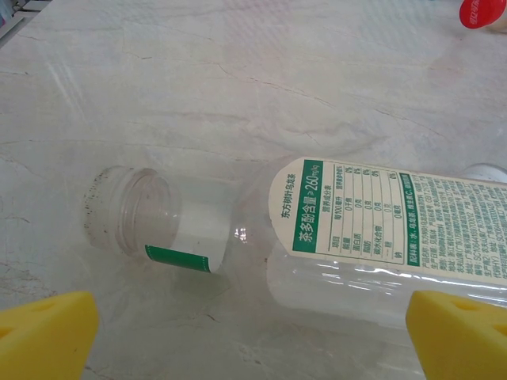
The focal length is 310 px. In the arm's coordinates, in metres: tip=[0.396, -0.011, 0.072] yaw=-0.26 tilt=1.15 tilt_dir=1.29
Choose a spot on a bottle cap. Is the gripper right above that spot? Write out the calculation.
Bottle cap: pixel (478, 13)
Going straight down, the gripper lands at: (246, 351)
Error right in the picture ≈ 0.202 m
Error up in the picture ≈ 0.261 m
Picture right, in the arm's axes = (cos(yaw), sin(yaw)) = (cos(-0.26), sin(-0.26)) = (0.966, -0.257)
Picture up, in the arm's axes = (-sin(yaw), cos(yaw)) = (0.257, 0.966)
Move = error right * picture right + error up * picture up = 0.202 * (0.966, -0.257) + 0.261 * (0.257, 0.966) = (0.262, 0.200) m
Target = tip + move = (0.396, -0.011) + (0.262, 0.200) = (0.658, 0.189) m
Distance to move = sqrt(0.262^2 + 0.200^2) = 0.330 m
Lined up (within 0.02 m)? 0.330 >= 0.02, so no
